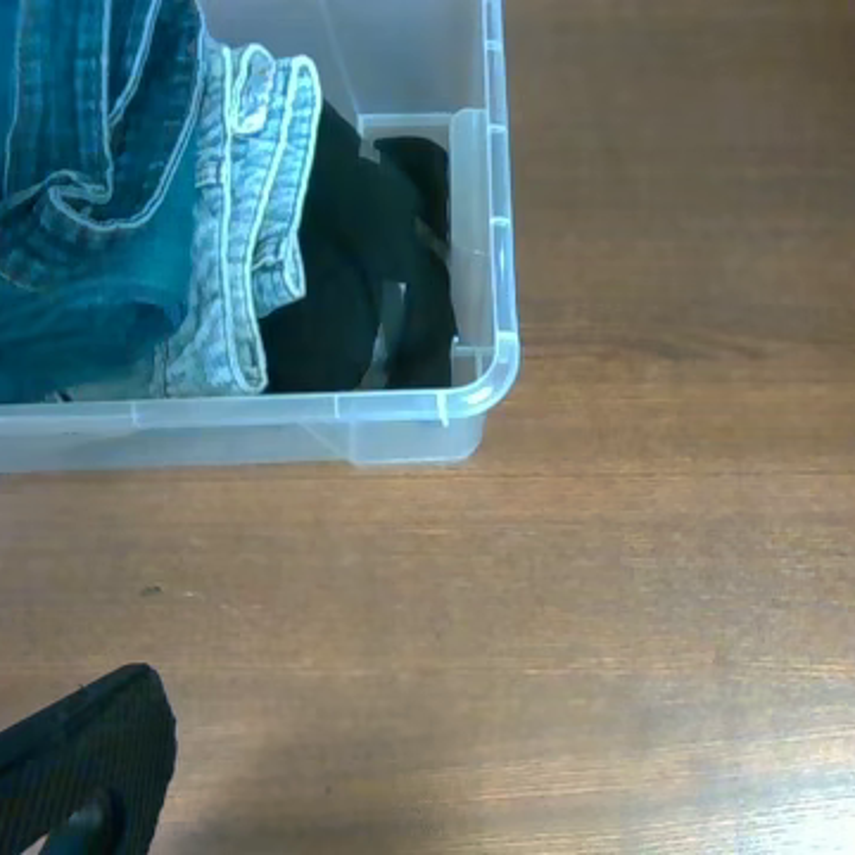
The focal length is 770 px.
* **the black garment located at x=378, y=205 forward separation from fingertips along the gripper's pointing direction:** 13.2 in
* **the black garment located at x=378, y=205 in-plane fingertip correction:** 3.3 in left, 0.4 in up
